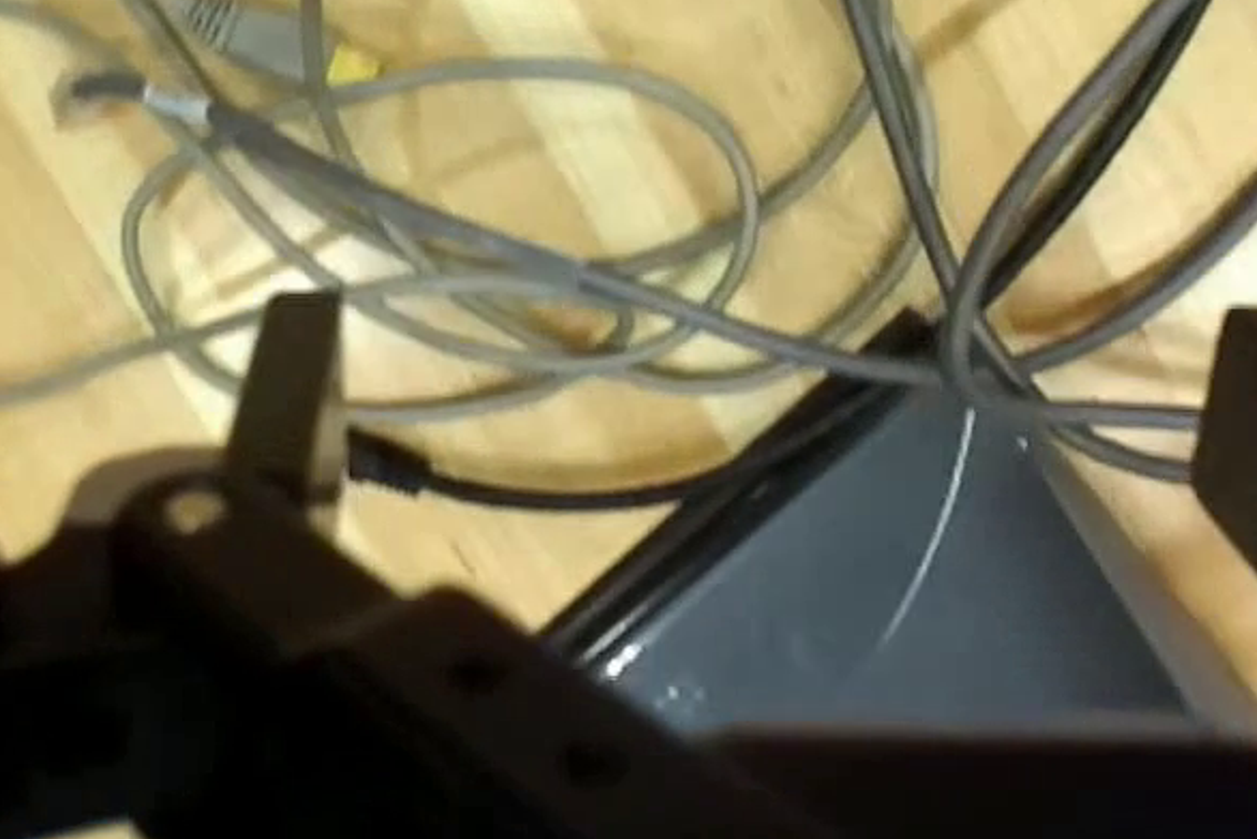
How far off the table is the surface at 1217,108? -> Approx. 0.0 centimeters
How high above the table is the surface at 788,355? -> Approx. 1.8 centimeters
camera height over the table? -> Approx. 38.7 centimeters
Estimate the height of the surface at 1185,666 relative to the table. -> Approx. 1.5 centimeters
